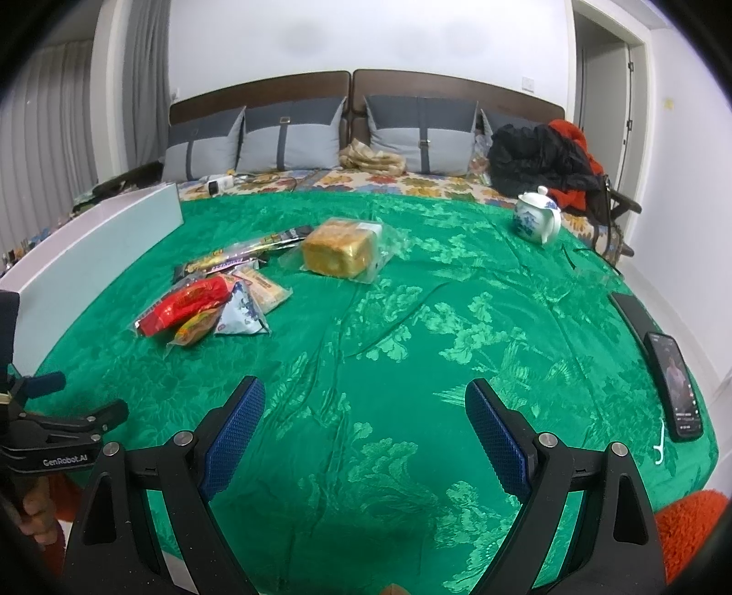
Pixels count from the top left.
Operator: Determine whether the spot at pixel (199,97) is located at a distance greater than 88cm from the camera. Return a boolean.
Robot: True
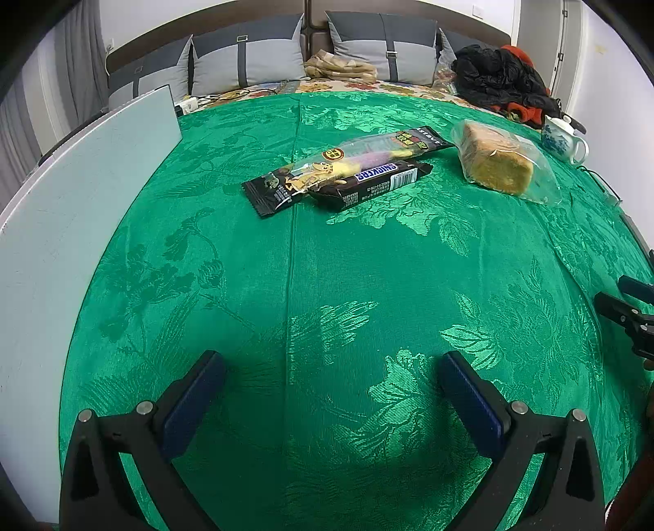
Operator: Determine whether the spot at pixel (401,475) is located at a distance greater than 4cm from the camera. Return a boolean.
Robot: True
